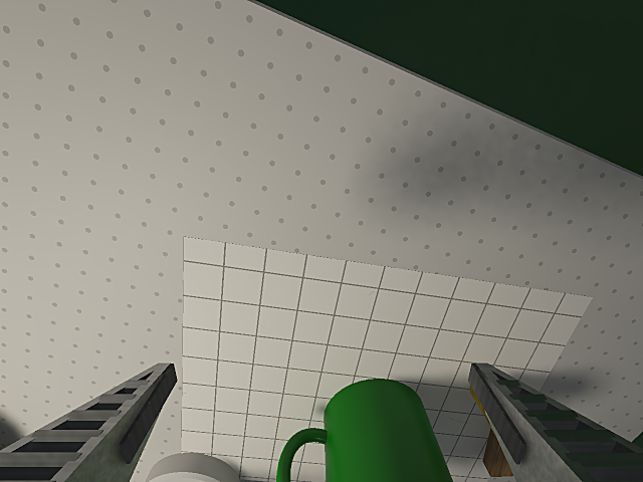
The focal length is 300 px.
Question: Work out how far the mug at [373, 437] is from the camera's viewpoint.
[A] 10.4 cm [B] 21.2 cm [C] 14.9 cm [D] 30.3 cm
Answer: [B]

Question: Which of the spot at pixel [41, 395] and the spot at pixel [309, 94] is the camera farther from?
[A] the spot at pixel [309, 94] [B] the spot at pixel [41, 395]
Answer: [B]

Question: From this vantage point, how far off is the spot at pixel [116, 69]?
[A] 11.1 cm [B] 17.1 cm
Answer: [B]

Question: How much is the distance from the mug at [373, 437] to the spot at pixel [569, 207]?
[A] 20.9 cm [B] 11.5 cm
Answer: [A]

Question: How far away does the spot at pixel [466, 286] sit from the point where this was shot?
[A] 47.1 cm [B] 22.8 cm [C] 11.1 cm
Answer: [B]

